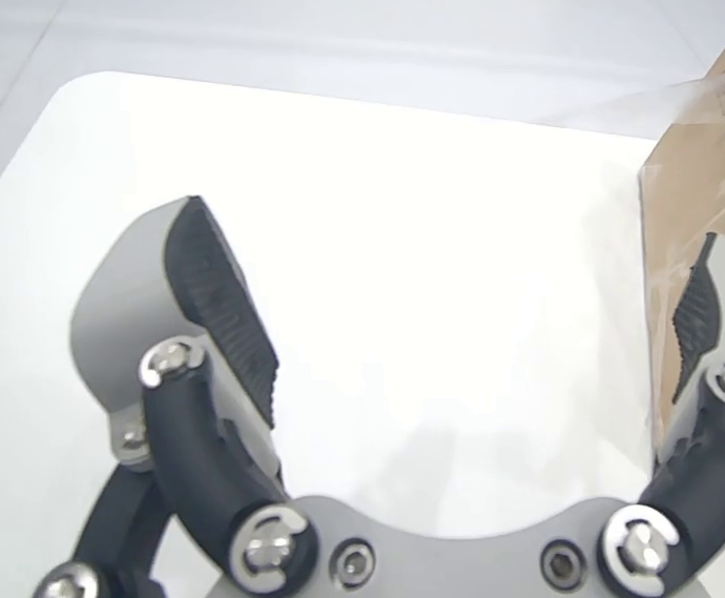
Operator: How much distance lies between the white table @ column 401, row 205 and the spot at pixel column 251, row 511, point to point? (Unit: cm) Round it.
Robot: Best guess: 27 cm.
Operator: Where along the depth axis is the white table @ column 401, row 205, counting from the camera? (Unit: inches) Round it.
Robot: I'd say 13 in.
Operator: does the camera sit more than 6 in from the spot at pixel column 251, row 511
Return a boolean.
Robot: False
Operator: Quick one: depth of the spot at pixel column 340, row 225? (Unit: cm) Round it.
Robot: Roughly 32 cm.
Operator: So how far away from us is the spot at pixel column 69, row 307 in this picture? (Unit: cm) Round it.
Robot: 28 cm.
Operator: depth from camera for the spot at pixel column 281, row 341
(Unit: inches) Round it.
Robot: Its depth is about 11 in.
